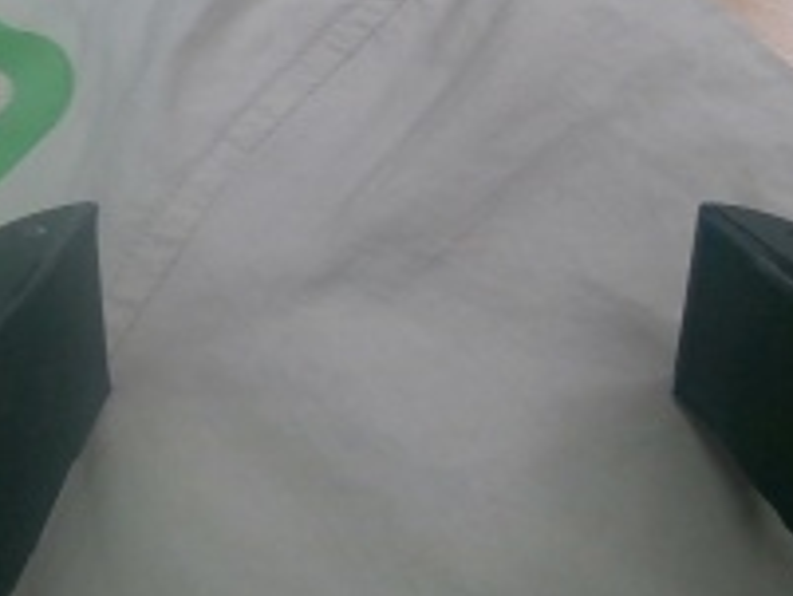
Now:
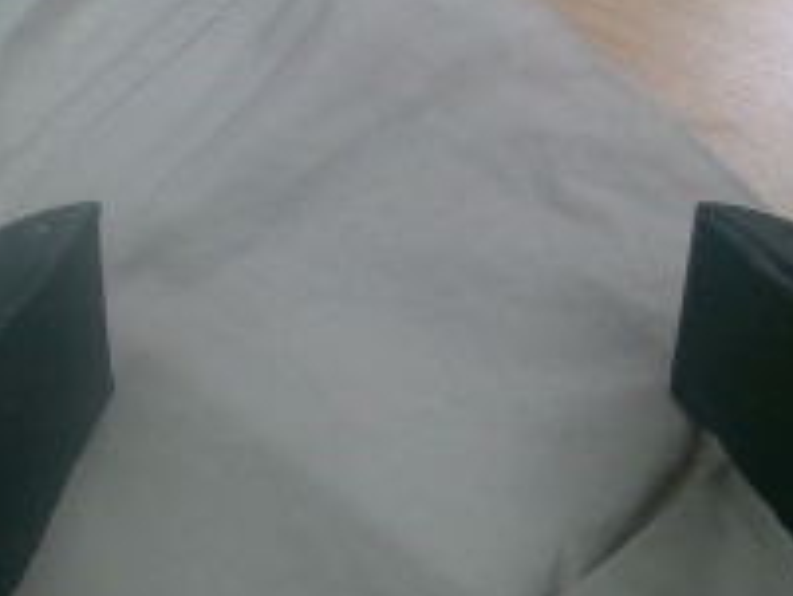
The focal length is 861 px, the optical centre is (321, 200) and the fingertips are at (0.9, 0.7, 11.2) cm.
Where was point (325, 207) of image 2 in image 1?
[520, 220]
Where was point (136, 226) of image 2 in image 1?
[328, 239]
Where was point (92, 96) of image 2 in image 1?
[267, 104]
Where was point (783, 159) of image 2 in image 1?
out of view
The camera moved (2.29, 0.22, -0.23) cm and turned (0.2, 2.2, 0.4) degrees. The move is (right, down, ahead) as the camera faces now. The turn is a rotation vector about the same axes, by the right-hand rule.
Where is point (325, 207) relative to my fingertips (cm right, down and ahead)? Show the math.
Same point in image 1: (520, 220)
Lens distortion: small
Corrected for the turn = (520, 220) rotated by (-0.2, -2.2, -0.4) degrees = (486, 222)
Shift in x = 486 − 325 = 161 px
Pixels from centre = 486 − 321 = 165 px
Depth = (focal length × move right − pixels from centre × move ahead) ÷ shift = (861 × 2.29 − 165 × (-0.23)) ÷ 161 = (1971.69 − (-37.95)) ÷ 161 = 2009.64 ÷ 161 = 12.5 cm
Right of the camera = (x − centre x) × depth ÷ focal length = (325 − 321) × 12.5 ÷ 861 = 0.1 cm
Down from the camera = (y − centre y) × depth ÷ focal length = (207 − 200) × 12.5 ÷ 861 = 0.1 cm
From the fingertips = (right, down, depth) − fingertips = (0.1, 0.1, 12.5) − (0.9, 0.7, 11.2) = (-0.8, -0.6, 1.3) cm
Between the fingers? maybe
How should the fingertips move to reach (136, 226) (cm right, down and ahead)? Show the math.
Same point in image 1: (328, 239)
Lens distortion: small
Corrected for the turn = (328, 239) rotated by (-0.2, -2.2, -0.4) degrees = (295, 242)
Shift in x = 295 − 136 = 159 px
Pixels from centre = 295 − 321 = -26 px
Depth = (focal length × move right − pixels from centre × move ahead) ÷ shift = (861 × 2.29 − (-26) × (-0.23)) ÷ 159 = (1971.69 − 5.98) ÷ 159 = 1965.71 ÷ 159 = 12.4 cm
Right of the camera = (x − centre x) × depth ÷ focal length = (136 − 321) × 12.4 ÷ 861 = -2.7 cm
Down from the camera = (y − centre y) × depth ÷ focal length = (226 − 200) × 12.4 ÷ 861 = 0.4 cm
From the fingertips = (right, down, depth) − fingertips = (-2.7, 0.4, 12.4) − (0.9, 0.7, 11.2) = (-3.6, -0.3, 1.2) cm
Between the fingers? maybe
